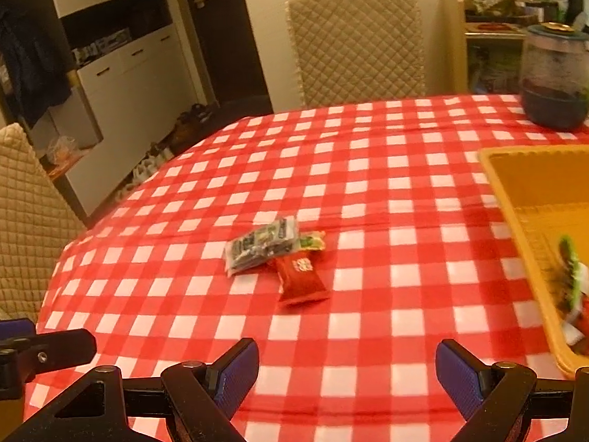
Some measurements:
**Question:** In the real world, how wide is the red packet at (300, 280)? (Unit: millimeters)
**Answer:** 38 millimeters

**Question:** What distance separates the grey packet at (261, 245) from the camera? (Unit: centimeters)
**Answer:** 39.3 centimeters

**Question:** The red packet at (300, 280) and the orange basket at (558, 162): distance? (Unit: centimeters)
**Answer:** 30.8 centimeters

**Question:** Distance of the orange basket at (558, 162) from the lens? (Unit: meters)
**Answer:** 0.385 meters

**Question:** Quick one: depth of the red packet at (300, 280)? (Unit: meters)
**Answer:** 0.364 meters

